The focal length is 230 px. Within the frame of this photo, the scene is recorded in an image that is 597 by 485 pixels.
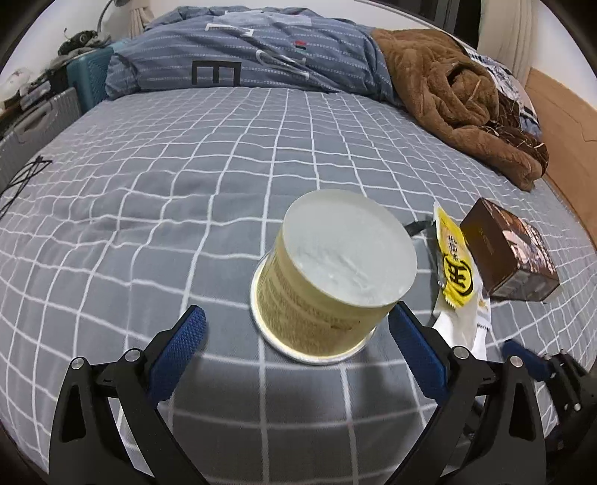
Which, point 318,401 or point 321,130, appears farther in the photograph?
point 321,130

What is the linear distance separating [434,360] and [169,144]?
1.146 feet

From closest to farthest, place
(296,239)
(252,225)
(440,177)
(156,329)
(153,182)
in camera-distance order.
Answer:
(296,239) → (156,329) → (252,225) → (153,182) → (440,177)

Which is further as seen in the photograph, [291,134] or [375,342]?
[291,134]

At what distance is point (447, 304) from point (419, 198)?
13.9 centimetres

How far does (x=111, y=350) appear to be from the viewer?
0.10 meters

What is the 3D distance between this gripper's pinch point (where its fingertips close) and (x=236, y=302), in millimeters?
38

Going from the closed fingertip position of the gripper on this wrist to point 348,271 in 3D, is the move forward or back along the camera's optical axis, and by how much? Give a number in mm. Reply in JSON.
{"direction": "back", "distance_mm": 45}

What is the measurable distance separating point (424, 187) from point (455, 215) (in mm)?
55

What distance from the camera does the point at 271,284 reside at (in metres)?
0.10

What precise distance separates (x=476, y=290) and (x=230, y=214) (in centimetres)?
22.3

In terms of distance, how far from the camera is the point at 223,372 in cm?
10.7

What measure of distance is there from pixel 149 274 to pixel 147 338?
0.158ft

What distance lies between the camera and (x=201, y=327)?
10.8cm

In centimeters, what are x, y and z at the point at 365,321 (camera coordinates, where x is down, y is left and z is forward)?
(3.1, -2.8, 8.8)

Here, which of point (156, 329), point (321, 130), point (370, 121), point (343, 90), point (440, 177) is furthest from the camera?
point (343, 90)

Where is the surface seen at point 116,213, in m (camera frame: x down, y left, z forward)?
(-0.031, 0.175, 0.171)

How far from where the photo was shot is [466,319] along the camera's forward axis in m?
0.14

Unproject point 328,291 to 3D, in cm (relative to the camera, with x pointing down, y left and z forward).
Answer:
(1.6, -1.1, 7.9)

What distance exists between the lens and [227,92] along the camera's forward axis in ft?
1.59

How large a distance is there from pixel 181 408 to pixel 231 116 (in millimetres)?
419

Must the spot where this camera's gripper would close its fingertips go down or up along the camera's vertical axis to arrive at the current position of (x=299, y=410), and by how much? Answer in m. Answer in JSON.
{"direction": "down", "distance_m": 0.056}

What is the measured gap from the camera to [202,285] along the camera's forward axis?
0.458 ft

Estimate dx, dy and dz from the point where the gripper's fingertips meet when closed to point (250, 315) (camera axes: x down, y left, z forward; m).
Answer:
(0.008, 0.028, 0.004)

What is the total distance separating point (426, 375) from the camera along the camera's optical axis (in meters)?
0.07

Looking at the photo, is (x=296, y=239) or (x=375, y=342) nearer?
(x=296, y=239)

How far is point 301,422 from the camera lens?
97 millimetres
